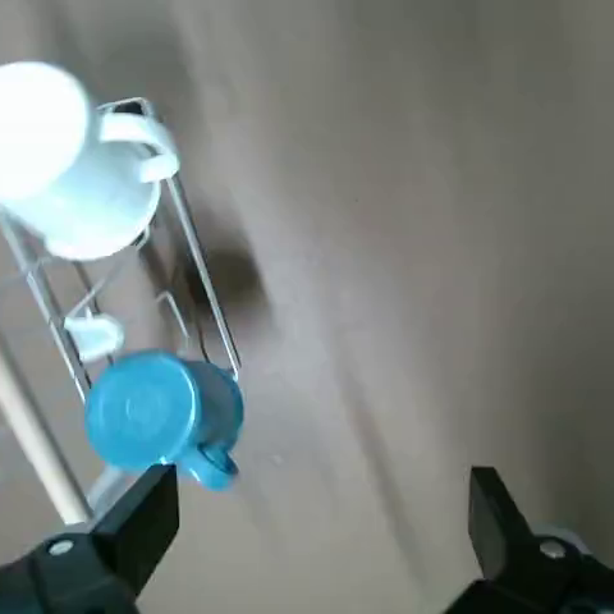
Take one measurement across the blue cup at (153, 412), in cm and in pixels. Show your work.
Physical size ≈ 9.3 cm
Endpoints: (88, 397), (240, 432)
Size in the image = √((240 - 88)² + (432 - 397)²) = 156 px
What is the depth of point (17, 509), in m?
0.460
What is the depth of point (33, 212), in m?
0.226
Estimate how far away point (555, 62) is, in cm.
36.4
